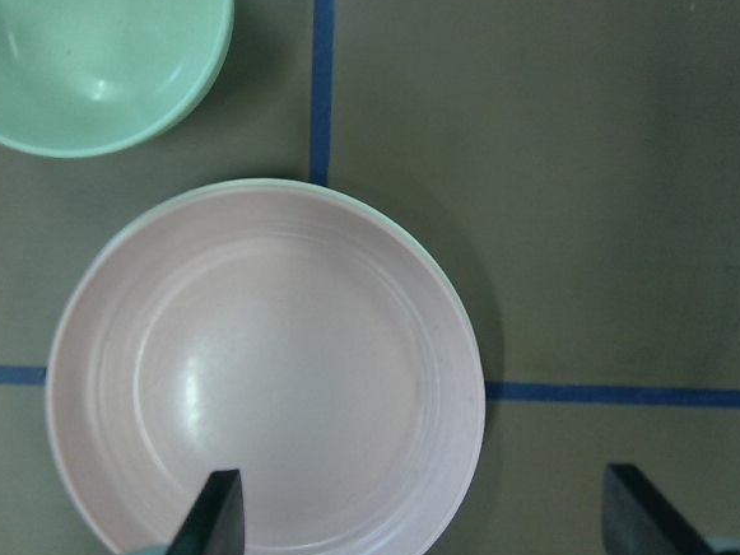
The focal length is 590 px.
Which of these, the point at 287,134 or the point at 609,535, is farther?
the point at 287,134

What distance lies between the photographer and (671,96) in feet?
0.949

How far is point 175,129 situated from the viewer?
11.49 inches

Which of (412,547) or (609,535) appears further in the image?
(412,547)

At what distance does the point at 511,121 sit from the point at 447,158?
0.036 m

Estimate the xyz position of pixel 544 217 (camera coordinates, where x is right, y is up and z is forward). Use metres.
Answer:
(0.088, 0.031, 0.297)

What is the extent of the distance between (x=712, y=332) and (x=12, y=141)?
0.340 metres

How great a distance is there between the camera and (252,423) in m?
0.305

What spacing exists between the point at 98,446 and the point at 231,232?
0.404ft

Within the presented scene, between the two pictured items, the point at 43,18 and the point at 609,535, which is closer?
the point at 609,535

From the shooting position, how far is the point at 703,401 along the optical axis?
0.309 m

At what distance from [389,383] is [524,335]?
2.91 inches

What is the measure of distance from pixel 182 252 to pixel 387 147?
0.369 feet

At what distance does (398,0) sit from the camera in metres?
0.284

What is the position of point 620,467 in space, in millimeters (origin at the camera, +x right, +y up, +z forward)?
(60, -45, 141)

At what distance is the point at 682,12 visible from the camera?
28.4 cm

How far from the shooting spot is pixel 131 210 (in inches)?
11.70

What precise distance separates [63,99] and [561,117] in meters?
0.238

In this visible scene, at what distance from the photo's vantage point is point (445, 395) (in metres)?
0.296

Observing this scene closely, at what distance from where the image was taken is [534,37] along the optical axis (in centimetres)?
28.6

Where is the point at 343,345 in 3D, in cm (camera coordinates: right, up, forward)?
(-1.4, -3.5, 30.0)
